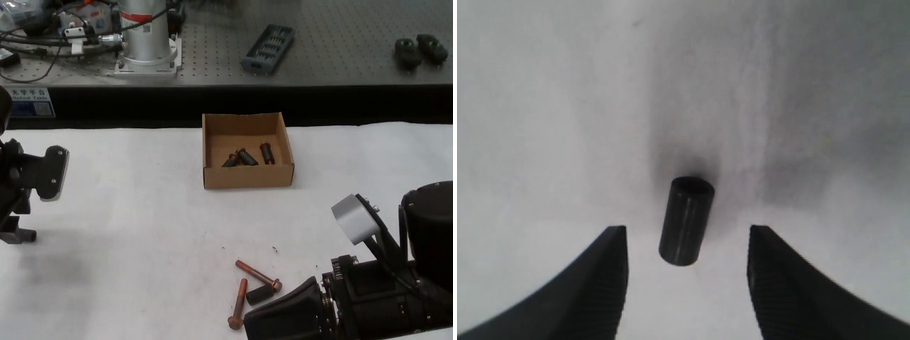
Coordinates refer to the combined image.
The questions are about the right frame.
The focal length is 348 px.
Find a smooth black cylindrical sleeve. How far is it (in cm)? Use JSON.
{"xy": [685, 220], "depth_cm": 13.8}
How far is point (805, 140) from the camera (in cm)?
14.1
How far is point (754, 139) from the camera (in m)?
0.143
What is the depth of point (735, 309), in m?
0.180
